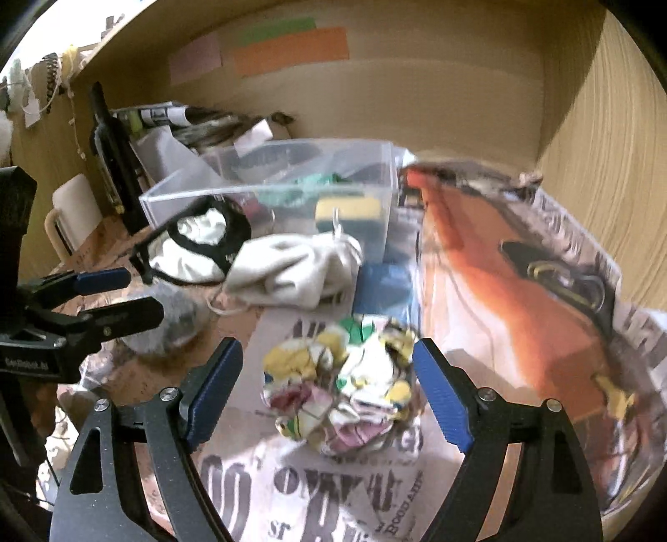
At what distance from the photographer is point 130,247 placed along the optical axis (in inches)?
11.82

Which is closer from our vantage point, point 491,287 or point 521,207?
point 491,287

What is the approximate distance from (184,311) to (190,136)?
31.7cm

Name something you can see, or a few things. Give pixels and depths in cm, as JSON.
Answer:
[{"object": "beige drawstring pouch", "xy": [296, 271], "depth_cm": 14.8}, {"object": "yellow sponge", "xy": [348, 209], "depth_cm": 18.8}, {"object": "crumpled multicolored cloth", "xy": [342, 388], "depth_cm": 10.9}]

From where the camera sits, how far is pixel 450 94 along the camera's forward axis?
0.925 feet

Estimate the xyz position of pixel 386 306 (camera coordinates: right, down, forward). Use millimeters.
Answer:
(42, 21, 179)

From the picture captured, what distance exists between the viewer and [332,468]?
0.096 metres

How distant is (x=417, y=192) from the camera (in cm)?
32.4

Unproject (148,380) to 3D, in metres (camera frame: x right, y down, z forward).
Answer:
(-0.124, 0.072, 0.138)

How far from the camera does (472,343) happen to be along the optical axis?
0.139 m

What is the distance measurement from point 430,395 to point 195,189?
338 mm

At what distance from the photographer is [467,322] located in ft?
0.506

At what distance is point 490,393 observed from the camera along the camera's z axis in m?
0.066

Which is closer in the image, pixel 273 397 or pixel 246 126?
pixel 273 397

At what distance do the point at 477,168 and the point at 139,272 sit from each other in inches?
19.50

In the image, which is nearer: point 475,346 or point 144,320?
point 144,320

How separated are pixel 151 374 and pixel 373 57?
46.4cm

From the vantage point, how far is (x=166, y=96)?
0.383 meters
